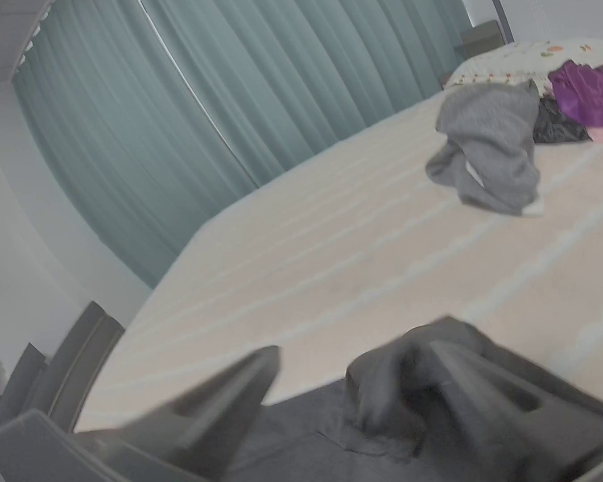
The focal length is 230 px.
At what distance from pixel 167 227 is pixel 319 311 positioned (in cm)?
190.0

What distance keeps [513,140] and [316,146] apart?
128.1 cm

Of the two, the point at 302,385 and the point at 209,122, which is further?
the point at 209,122

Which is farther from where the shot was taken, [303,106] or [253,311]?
[303,106]

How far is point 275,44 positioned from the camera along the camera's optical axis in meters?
1.048

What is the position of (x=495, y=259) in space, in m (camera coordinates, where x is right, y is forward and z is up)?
(0.179, 0.167, -0.019)

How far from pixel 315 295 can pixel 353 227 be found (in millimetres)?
134

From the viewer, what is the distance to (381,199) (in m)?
0.378

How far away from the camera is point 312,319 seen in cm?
26.2

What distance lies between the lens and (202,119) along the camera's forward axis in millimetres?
1311

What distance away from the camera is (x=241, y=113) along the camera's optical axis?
4.199ft

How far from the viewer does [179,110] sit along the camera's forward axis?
128.7 cm

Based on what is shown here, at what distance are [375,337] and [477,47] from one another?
5.263 ft

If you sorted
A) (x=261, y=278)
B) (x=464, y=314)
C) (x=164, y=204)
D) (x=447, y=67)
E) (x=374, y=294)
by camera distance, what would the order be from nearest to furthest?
1. (x=464, y=314)
2. (x=374, y=294)
3. (x=261, y=278)
4. (x=447, y=67)
5. (x=164, y=204)

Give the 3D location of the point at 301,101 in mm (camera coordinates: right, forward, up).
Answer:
(-27, 1219, 805)

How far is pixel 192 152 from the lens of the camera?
1.433 m

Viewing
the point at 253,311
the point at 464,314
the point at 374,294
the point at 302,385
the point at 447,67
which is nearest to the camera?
the point at 464,314

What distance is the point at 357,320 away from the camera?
8.74 inches

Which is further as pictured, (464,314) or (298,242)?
(298,242)

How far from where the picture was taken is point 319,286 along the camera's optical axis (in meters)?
0.300

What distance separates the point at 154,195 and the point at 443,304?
196.5 centimetres

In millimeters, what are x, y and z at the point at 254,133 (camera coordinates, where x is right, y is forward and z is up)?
(-302, 1341, 649)

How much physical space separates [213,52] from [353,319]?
5.112 ft
